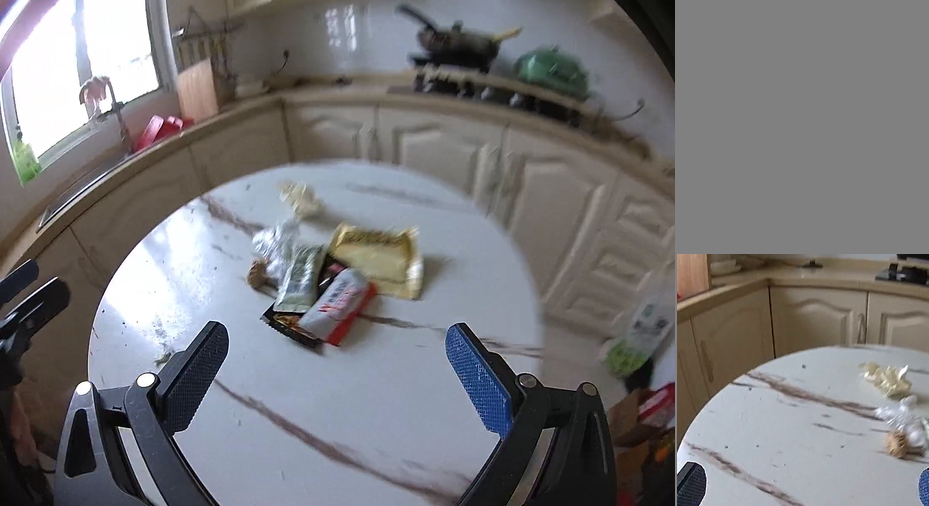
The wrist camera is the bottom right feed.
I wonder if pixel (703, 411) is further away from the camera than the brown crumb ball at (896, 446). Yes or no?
Yes.
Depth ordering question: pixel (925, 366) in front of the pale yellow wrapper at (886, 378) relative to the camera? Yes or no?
No.
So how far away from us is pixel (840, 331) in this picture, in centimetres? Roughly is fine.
113
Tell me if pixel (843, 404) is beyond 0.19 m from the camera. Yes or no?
Yes.
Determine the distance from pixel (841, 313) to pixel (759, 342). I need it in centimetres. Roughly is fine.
40
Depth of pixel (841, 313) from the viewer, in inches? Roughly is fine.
43
